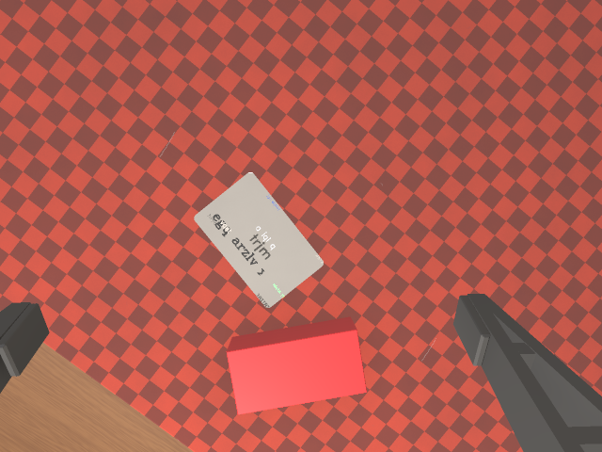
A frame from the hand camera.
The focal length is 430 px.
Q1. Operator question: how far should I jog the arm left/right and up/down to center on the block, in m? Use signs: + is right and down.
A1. [0.01, 0.15]

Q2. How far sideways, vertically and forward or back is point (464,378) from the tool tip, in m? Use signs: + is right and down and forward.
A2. [0.14, 0.19, 0.14]

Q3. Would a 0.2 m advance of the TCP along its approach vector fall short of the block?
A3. no

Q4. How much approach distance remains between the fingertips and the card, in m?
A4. 0.18

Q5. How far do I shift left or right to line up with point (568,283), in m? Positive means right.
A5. 0.22

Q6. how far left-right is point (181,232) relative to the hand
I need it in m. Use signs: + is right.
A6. -0.07

